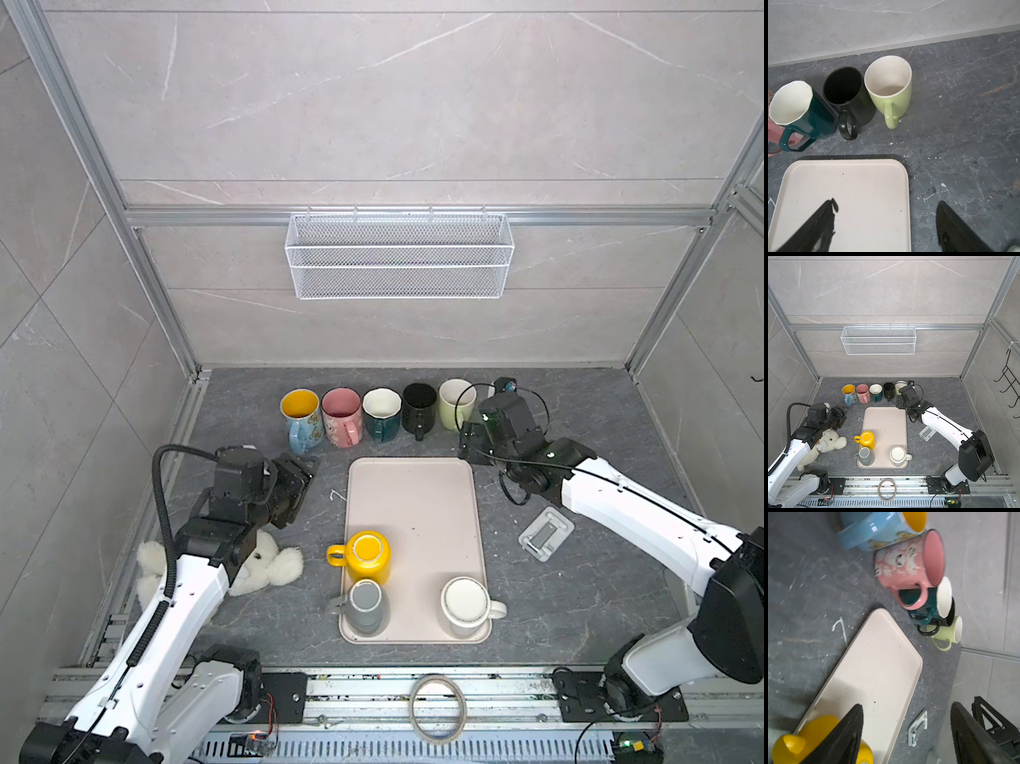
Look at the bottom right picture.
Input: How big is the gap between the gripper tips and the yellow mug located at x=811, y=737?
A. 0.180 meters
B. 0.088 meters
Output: A. 0.180 meters
